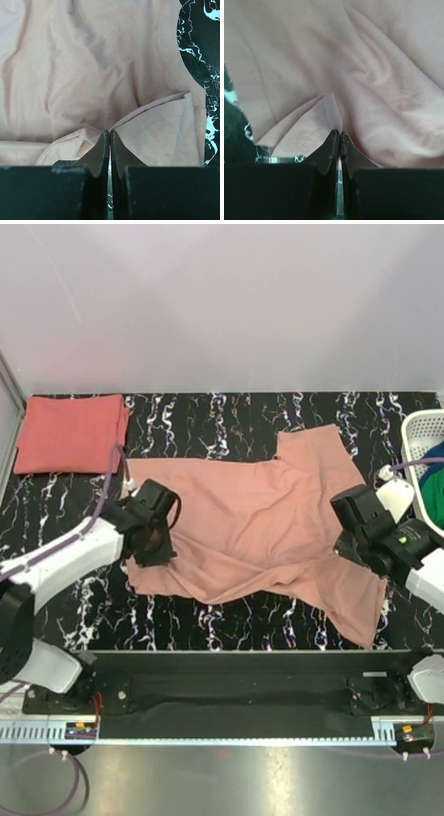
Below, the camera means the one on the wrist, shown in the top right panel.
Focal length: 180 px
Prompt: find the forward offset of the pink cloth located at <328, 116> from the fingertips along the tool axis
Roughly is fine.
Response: 3 cm

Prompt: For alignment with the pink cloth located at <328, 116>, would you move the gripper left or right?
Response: Left

